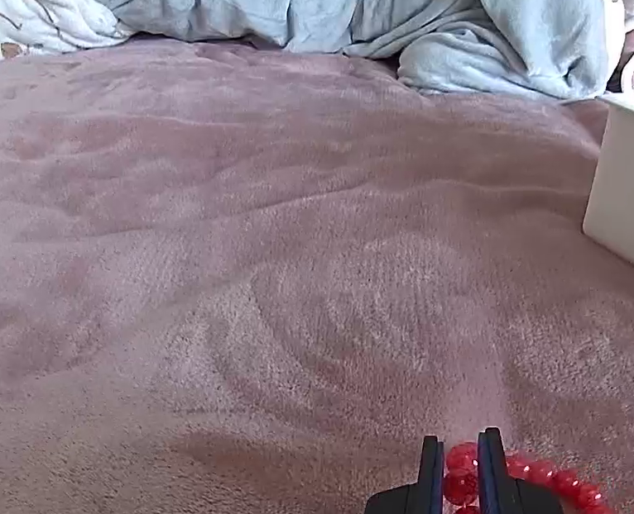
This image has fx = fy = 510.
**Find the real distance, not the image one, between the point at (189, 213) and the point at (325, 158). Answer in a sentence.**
The distance from the point at (189, 213) to the point at (325, 158) is 12.1 cm.

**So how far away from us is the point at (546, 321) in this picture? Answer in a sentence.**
The range from the camera to the point at (546, 321) is 22.0 cm.

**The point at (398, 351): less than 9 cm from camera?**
Nope

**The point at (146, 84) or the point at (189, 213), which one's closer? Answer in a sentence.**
In the comparison between the point at (189, 213) and the point at (146, 84), the closer to the camera is the point at (189, 213).

